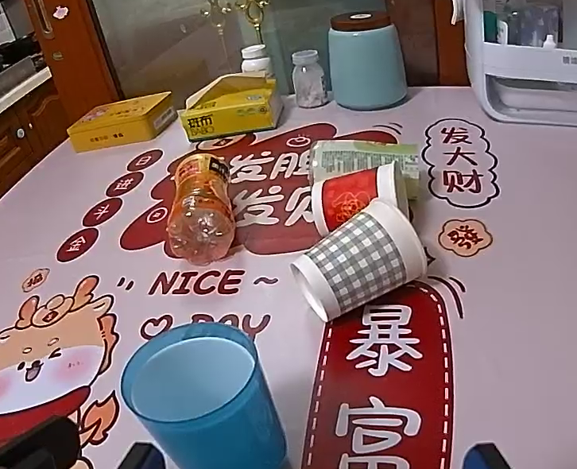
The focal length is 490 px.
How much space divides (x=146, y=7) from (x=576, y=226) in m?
0.776

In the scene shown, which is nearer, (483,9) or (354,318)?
(354,318)

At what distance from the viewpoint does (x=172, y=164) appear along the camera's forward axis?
2.191 feet

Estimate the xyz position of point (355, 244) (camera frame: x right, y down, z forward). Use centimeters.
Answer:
(4.8, 0.7, 34.6)

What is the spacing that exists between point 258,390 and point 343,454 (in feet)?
0.298

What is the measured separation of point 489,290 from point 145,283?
1.032 feet

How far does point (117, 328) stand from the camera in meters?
0.413

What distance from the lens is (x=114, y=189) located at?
650 millimetres

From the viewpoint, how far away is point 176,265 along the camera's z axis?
47.2cm

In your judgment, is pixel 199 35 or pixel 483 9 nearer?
pixel 483 9

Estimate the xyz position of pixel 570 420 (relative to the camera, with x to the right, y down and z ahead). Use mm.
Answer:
(182, 113, 258)

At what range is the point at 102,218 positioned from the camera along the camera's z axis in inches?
23.12

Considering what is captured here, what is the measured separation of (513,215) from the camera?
437 millimetres

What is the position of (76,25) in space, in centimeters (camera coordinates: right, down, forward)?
(-40.1, -41.3, 80.9)

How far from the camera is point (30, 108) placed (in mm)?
1674

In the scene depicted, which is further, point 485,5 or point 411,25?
point 411,25

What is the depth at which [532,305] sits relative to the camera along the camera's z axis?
343mm

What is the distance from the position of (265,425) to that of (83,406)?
7.52 inches

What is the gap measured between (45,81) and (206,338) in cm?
191.3

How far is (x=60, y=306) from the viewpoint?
0.461m

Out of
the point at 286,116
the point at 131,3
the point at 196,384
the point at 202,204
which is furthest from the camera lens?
the point at 131,3

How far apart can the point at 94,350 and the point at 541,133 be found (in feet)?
1.898

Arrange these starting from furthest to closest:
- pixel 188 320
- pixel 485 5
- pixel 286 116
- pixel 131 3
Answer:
pixel 131 3 > pixel 286 116 > pixel 485 5 > pixel 188 320
